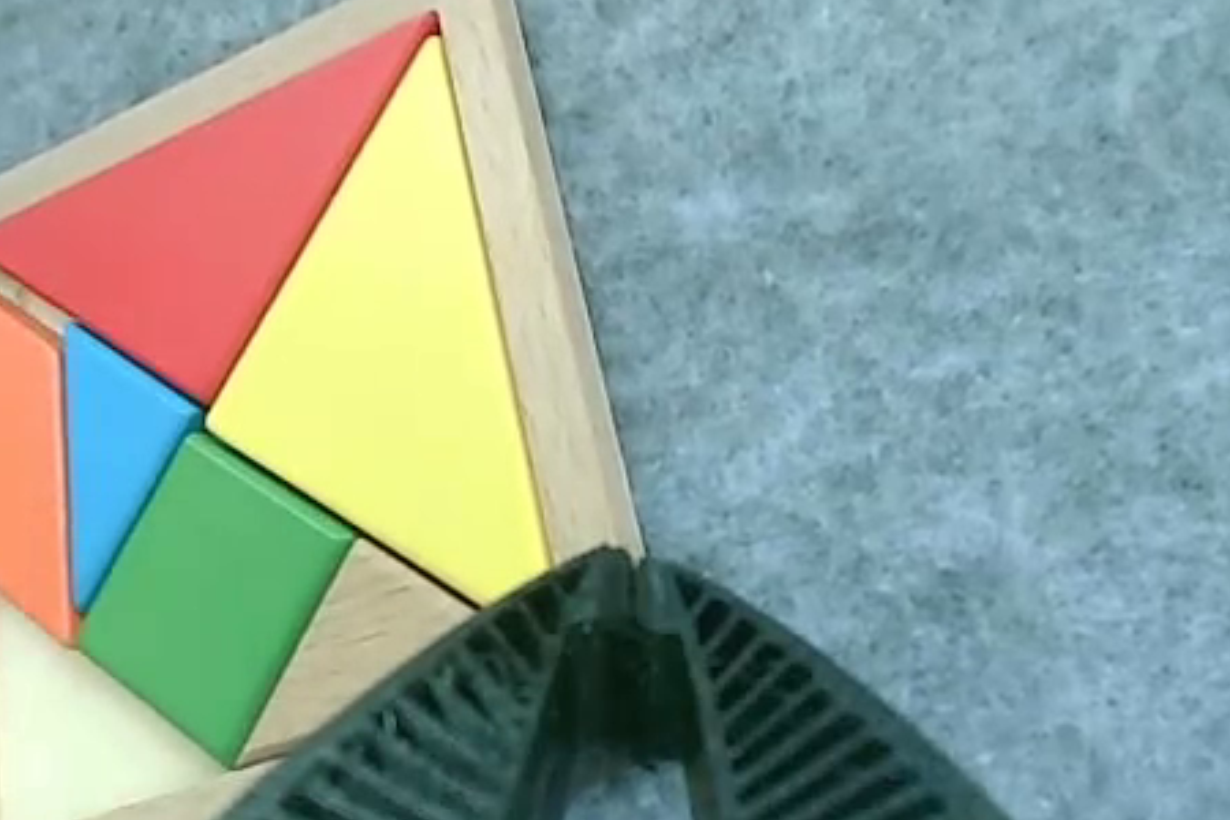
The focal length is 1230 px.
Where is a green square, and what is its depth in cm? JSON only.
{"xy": [228, 561], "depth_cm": 17.0}
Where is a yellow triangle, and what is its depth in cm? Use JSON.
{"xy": [367, 392], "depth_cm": 17.0}
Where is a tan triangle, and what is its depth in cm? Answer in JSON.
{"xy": [381, 616], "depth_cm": 15.9}
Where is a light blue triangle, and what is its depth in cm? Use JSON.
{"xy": [129, 419], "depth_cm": 18.4}
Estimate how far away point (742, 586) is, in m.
0.154
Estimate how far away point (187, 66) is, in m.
0.214
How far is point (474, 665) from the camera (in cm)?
11.2
